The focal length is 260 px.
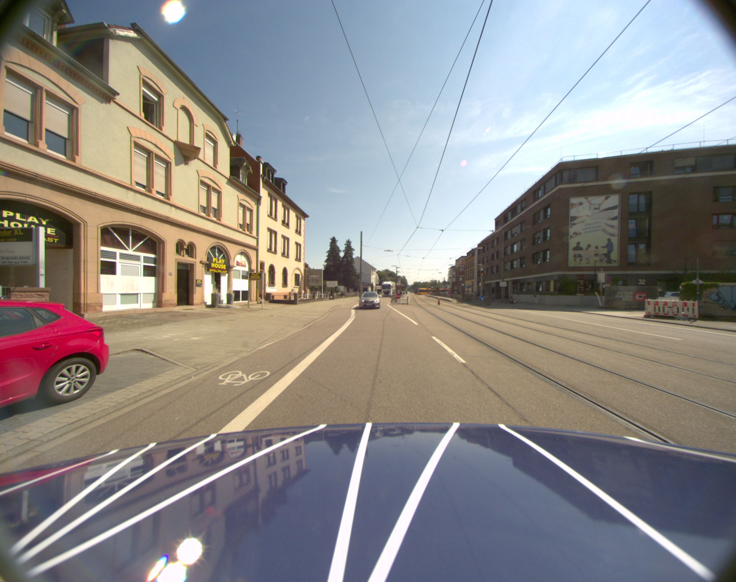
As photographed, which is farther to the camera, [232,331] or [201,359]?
[232,331]

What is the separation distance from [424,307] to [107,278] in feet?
72.6

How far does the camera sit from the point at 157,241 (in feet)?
42.2

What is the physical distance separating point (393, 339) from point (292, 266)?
24.0 m

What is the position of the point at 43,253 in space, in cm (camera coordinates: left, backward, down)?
(1178, -933, -147)

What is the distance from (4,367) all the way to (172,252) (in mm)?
13242

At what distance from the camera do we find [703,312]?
15.3 m

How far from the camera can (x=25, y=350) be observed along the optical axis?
3.18 metres

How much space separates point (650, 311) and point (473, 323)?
13223 mm

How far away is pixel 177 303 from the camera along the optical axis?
14450 millimetres

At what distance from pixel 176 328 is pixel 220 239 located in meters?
9.68

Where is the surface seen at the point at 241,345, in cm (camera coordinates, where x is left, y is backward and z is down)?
(384, -776, 156)

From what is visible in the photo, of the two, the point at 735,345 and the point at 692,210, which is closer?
the point at 735,345

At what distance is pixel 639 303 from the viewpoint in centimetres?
2238

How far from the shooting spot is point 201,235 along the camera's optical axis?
51.9ft

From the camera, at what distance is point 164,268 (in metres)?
13.3

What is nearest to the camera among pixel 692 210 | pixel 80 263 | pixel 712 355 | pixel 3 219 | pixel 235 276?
pixel 712 355

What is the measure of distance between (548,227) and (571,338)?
104ft

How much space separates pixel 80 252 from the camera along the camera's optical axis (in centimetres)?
972

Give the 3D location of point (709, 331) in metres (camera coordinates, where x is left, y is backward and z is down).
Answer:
(-15.37, -11.68, 1.71)

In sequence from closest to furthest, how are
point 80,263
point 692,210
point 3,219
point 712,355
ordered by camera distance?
point 712,355 < point 3,219 < point 80,263 < point 692,210

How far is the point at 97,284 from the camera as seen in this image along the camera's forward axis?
10.6 metres

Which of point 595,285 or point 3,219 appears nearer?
point 3,219
